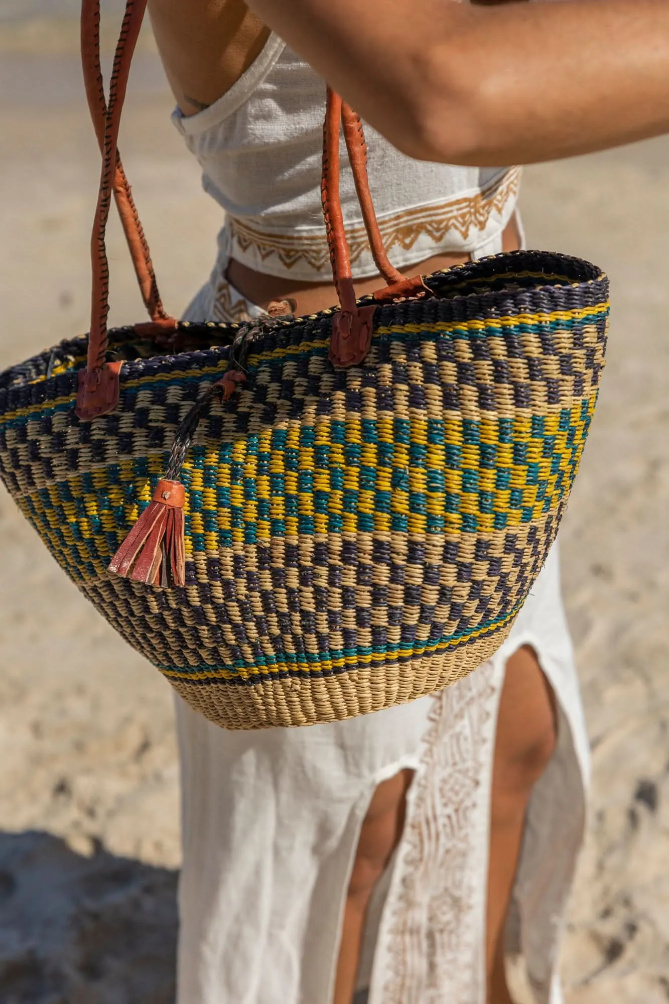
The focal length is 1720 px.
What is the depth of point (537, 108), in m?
1.09
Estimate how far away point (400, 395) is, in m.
1.25
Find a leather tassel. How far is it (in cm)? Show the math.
Position in the image: (156, 540)
Endpoints: (143, 581), (175, 481)
Apparent size = √((175 - 143)² + (581 - 481)²) = 105 px
Physical size ≈ 8.0 cm
Distance from the camera = focal length · physical size / apparent size = 1720 · 8.0 / 105 = 131.0 cm
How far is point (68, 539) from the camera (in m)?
1.38
